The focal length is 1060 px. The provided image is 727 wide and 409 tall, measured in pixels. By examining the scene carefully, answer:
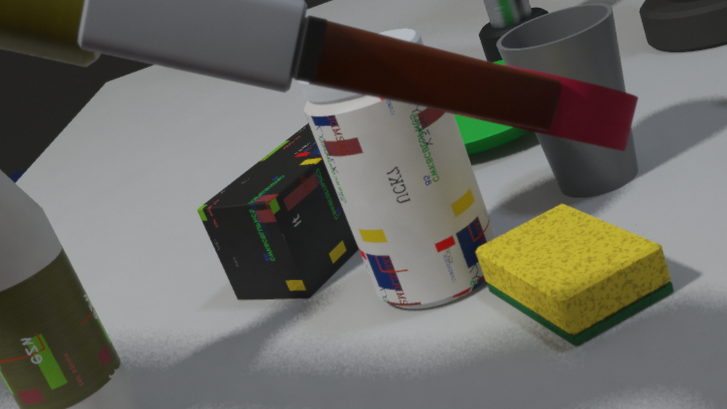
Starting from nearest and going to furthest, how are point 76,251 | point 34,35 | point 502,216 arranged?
1. point 34,35
2. point 502,216
3. point 76,251

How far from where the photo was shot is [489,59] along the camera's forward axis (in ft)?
3.346

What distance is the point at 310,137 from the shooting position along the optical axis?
760mm

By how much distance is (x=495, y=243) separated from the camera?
0.593 metres

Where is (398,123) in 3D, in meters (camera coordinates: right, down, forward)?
(0.019, -0.044, 0.569)

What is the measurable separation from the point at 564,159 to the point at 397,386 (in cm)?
20.3

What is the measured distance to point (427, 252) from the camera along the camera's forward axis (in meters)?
0.595

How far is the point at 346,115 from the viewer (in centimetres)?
56.9

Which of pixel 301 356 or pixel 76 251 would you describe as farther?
pixel 76 251

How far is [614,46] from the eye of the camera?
2.114 ft

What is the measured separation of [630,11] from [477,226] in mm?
507

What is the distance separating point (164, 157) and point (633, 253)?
2.384 ft

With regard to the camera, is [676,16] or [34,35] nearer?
[34,35]

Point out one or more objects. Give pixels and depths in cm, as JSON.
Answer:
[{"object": "box", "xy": [280, 224], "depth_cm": 66.9}, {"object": "sponge", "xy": [575, 272], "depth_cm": 52.9}, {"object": "jar", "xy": [403, 191], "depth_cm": 58.2}]

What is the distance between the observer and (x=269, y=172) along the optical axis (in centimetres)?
71.8

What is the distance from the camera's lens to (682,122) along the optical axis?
73.2 cm

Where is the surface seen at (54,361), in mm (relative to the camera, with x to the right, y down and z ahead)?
(-164, 84, 562)

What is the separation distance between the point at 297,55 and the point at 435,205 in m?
0.288
